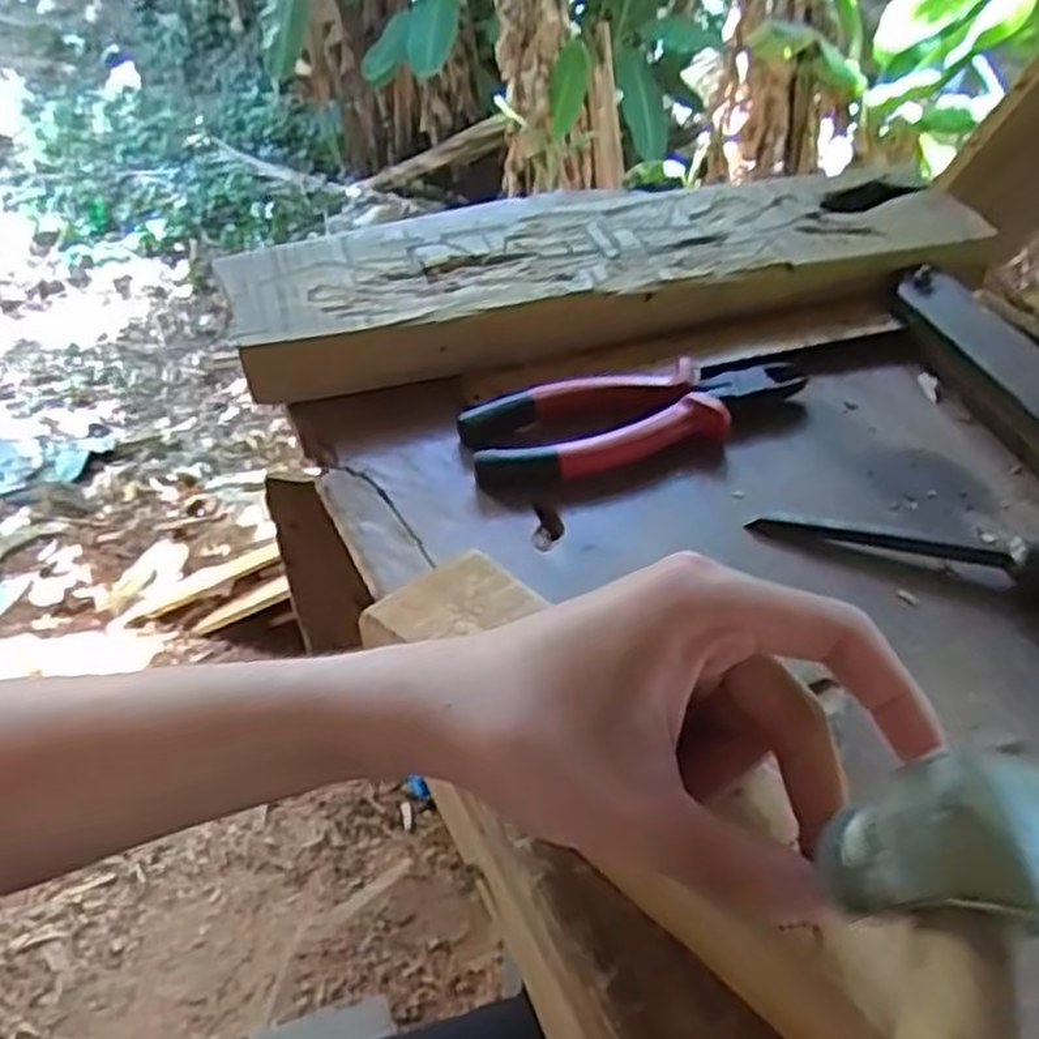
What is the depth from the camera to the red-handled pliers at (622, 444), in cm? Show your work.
Edges: (464, 446), (807, 378)
Physical size across the view ≈ 18.4 cm
Size in pixels = √((807 - 464)² + (446 - 378)²) = 350 px
Focal length ≈ 900 px
Depth = focal length × physical size / size in pixels = 900 × 18.4 / 350 = 47.3 cm
